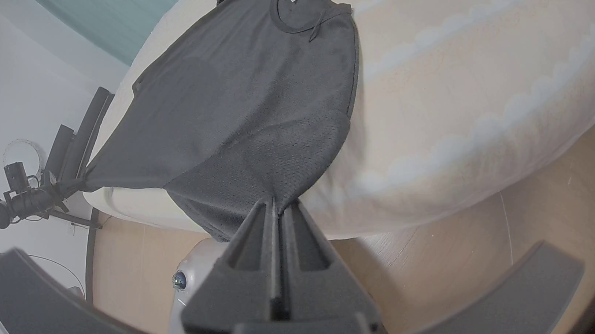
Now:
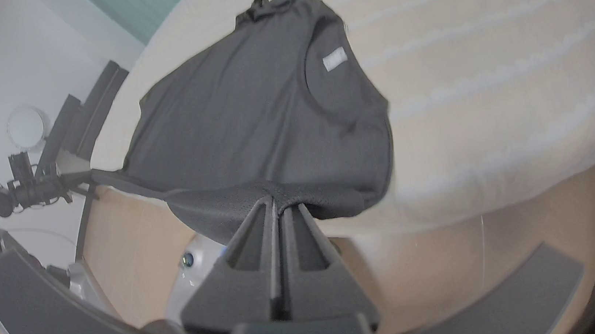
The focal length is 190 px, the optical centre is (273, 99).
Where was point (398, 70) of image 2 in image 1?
[371, 23]
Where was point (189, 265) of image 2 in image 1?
[183, 286]
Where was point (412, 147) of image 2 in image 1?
[405, 106]
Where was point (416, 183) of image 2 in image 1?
[419, 154]
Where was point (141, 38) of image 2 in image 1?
[126, 61]
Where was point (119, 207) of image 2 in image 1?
[121, 234]
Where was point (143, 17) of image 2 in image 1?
[128, 39]
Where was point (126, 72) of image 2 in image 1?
[113, 95]
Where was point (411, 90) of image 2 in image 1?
[390, 40]
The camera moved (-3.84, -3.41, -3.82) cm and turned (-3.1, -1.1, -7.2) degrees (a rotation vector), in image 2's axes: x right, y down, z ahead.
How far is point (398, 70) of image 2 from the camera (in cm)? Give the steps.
In image 1: (371, 23)
Lens distortion: too large to triangulate
Estimated depth ≈ 19.0 cm
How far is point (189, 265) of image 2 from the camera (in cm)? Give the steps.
In image 1: (183, 286)
Lens distortion: too large to triangulate
Estimated depth ≈ 35.0 cm
